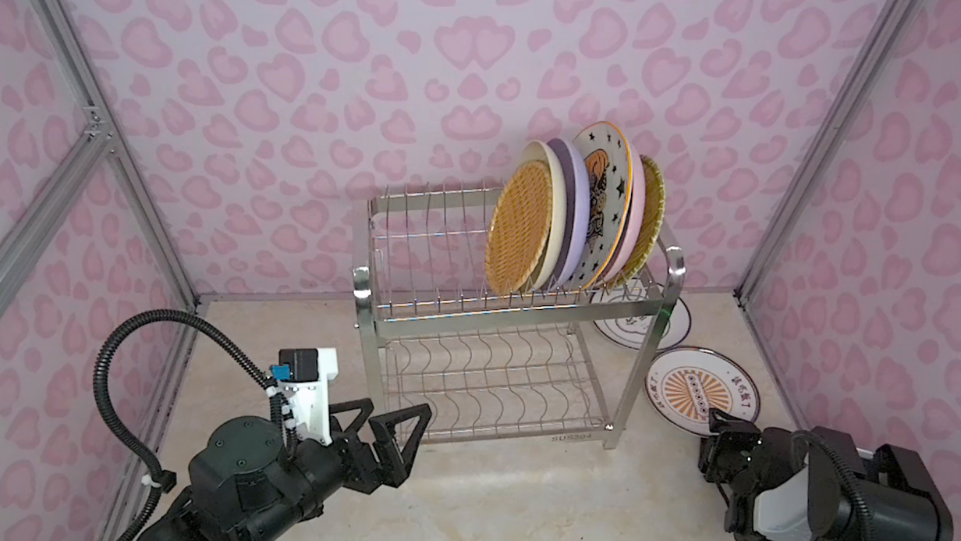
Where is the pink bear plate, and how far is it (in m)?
(636, 223), 0.680 m
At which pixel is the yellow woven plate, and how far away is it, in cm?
(656, 217), 70.0 cm
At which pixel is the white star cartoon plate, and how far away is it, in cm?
(605, 148), 74.2 cm
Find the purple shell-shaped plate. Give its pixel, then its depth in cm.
(578, 193), 67.6 cm
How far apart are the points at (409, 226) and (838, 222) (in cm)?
75.3
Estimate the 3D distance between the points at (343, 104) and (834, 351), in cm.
93.8
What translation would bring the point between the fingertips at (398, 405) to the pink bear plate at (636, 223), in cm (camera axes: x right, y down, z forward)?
27.4, -20.6, 5.2
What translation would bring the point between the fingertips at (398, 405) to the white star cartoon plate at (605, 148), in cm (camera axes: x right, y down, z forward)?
25.6, -31.5, 11.4
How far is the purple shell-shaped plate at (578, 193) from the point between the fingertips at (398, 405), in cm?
32.0
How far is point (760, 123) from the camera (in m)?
0.985
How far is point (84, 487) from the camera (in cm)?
92.8
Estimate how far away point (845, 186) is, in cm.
97.8
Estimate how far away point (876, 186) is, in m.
0.918
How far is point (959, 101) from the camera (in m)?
0.766
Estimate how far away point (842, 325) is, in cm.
100.1
